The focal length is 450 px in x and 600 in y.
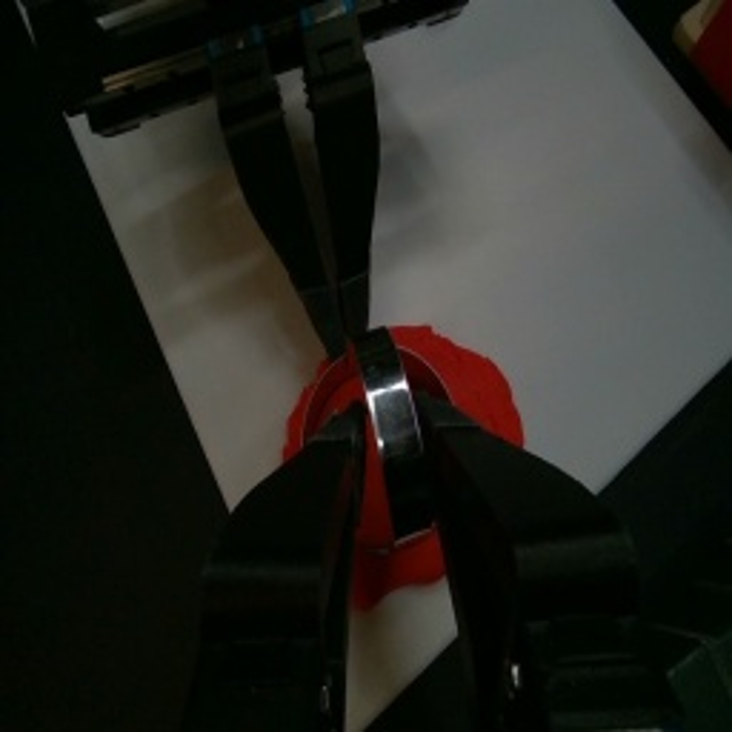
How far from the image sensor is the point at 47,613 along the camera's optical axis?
17.4 centimetres

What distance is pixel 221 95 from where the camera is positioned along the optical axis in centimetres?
13.8

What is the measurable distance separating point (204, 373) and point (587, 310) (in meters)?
0.172

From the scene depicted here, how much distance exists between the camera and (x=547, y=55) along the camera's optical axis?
0.763 ft

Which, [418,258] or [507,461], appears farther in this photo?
[418,258]

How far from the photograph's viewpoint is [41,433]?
0.191 meters

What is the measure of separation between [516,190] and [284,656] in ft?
0.640

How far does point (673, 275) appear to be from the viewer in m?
0.206

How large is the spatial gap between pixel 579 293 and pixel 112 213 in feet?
0.730

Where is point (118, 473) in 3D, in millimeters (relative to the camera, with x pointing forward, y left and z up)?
(187, 105, -34)

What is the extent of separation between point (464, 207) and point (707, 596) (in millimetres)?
153

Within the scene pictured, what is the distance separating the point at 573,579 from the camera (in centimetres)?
7.1

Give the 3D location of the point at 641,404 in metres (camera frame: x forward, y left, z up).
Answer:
(0.192, -0.118, -0.013)

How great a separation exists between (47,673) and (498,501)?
18.2 centimetres

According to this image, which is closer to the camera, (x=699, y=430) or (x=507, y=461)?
(x=507, y=461)

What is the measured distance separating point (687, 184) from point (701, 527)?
122 millimetres

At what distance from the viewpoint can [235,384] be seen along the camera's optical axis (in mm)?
195

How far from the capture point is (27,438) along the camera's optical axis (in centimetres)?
19.1

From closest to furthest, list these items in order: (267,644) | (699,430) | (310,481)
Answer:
(267,644)
(310,481)
(699,430)

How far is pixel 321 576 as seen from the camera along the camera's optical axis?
0.071m

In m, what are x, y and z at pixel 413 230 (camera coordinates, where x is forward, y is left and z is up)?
(0.211, -0.021, 0.047)

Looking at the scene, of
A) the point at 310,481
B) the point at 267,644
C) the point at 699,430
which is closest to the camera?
the point at 267,644

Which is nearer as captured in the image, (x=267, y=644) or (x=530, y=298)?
(x=267, y=644)
